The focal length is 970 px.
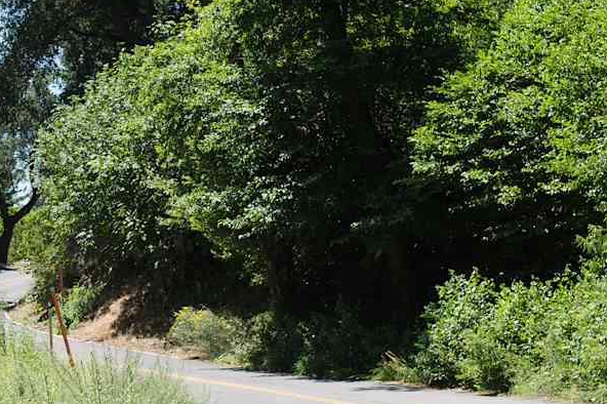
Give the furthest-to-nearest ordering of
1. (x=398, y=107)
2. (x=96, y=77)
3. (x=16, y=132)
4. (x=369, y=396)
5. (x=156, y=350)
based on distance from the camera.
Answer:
(x=16, y=132) → (x=96, y=77) → (x=156, y=350) → (x=398, y=107) → (x=369, y=396)

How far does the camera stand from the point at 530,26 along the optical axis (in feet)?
69.0

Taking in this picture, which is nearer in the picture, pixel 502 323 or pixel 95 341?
pixel 502 323

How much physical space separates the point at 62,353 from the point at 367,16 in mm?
12039

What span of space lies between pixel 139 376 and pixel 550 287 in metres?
9.68

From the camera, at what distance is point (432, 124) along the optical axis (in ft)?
72.4

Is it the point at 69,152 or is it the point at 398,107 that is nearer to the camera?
the point at 398,107

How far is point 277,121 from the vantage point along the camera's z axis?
24.5 m

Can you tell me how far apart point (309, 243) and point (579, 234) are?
8.61 metres

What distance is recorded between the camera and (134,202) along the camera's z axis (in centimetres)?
3367

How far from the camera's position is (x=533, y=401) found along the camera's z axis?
17.8 meters

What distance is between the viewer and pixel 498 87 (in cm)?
2112

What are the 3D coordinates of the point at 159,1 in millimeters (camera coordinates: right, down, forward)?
(-6535, -9139, 43324)

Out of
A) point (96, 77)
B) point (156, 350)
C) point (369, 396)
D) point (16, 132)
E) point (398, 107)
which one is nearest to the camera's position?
point (369, 396)

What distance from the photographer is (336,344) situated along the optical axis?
24.3 m

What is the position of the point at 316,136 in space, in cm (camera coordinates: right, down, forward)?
(31, -167, 2499)

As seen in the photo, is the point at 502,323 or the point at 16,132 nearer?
the point at 502,323

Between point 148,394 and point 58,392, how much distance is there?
121 cm

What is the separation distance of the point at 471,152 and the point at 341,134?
172 inches

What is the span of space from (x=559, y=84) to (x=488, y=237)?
5231 mm

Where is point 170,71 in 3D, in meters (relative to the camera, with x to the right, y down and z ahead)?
(-4.11, -4.06, 29.69)

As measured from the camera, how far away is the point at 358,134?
24.5 m

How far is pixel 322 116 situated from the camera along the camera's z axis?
983 inches
